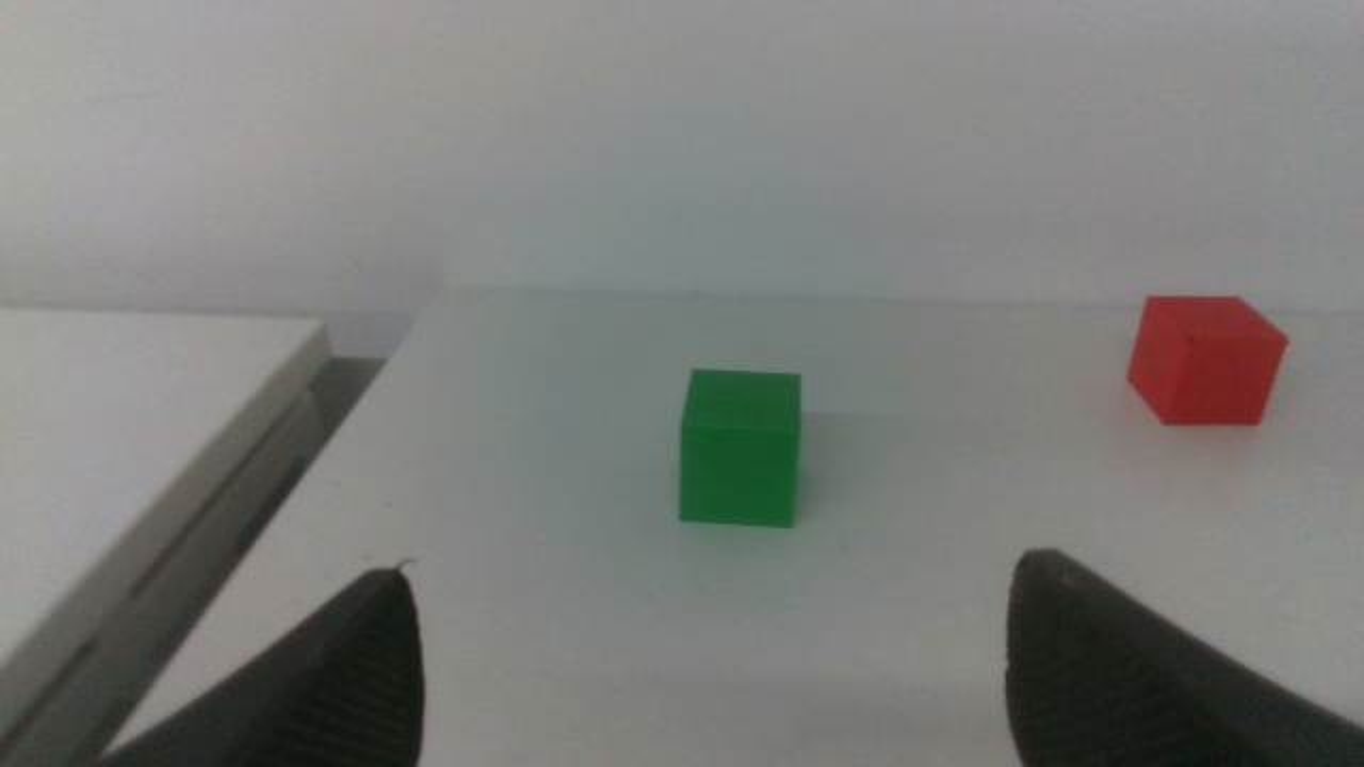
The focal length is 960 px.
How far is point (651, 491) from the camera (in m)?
0.447
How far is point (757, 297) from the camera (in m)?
0.643
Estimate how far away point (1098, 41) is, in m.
0.556
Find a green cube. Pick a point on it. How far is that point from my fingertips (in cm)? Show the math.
Where the fingertips would meet: at (722, 620), depth ≈ 11.9 cm
Green cube: at (740, 416), depth ≈ 40.7 cm
Forward = object depth − fingertip depth = 40.7 − 11.9 = 28.8 cm
Right of the fingertips ≈ 1.7 cm
Down from the fingertips ≈ -1.7 cm
Total distance = √(forward² + right² + down²) = √(28.8² + 1.7² + (-1.7)²) = 28.9 cm
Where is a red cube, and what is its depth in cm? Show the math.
Location: (1209, 348)
Edge pixels: (1208, 297), (1208, 422)
Size in the image = 422 − 297 = 125 px
True size ≈ 6.6 cm
Distance from the camera = focal length × true size / size in the image = 960 × 6.6 / 125 = 50.7 cm
